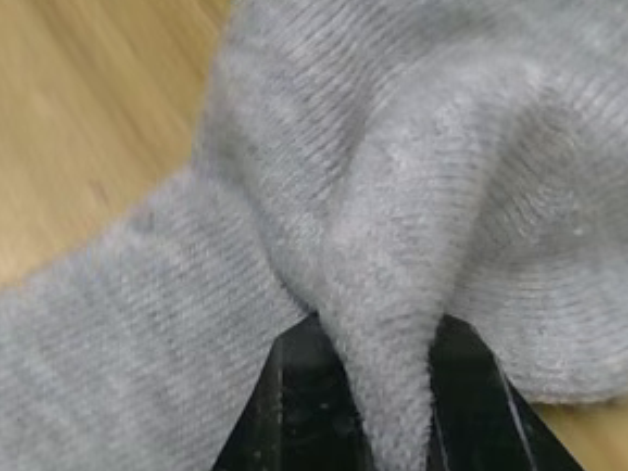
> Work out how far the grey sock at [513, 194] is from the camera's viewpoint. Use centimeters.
10.1 centimeters
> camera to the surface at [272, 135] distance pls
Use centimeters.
9.9 centimeters
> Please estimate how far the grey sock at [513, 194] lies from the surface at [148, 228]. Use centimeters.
4.4 centimeters
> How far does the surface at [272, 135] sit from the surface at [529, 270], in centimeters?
3.6 centimeters
